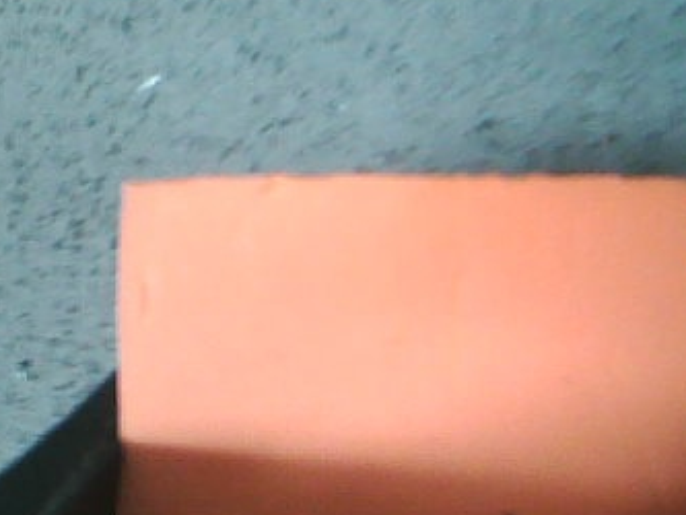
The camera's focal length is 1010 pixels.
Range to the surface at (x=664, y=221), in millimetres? 90mm
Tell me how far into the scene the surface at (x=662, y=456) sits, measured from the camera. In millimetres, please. 88mm
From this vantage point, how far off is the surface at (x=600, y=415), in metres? 0.092m
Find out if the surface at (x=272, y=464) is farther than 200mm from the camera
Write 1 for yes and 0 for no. 0
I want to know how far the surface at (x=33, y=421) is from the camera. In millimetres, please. 223mm
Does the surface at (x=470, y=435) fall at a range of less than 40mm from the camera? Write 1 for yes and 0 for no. 0
